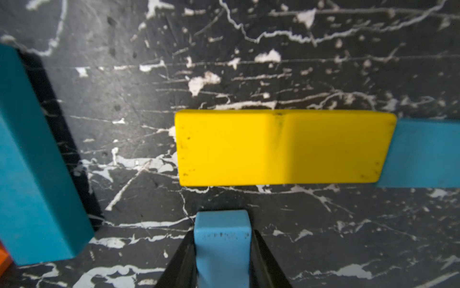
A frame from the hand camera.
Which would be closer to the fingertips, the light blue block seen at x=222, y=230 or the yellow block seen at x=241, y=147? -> The light blue block is nearest.
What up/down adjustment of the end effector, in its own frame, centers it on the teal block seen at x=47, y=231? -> Looks like 2.2 cm up.
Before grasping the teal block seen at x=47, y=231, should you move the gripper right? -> Nope
